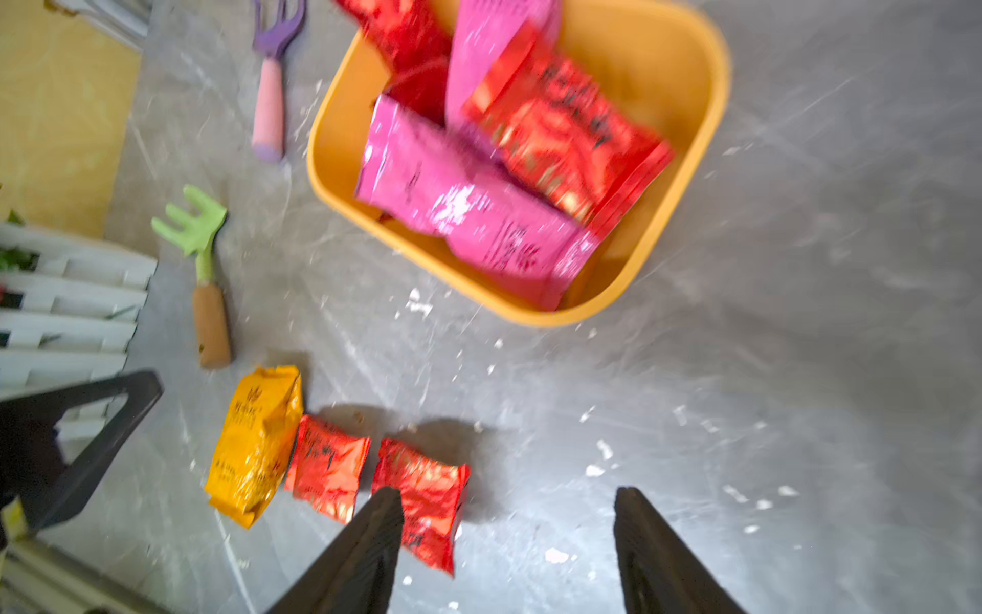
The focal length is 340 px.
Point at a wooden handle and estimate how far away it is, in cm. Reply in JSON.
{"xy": [209, 303], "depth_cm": 34.0}
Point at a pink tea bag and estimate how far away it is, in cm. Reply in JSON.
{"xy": [455, 199], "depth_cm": 18.4}
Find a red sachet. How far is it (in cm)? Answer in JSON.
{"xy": [578, 152], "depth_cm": 17.0}
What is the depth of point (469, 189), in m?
0.182
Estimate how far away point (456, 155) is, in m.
0.185
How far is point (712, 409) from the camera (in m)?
0.195
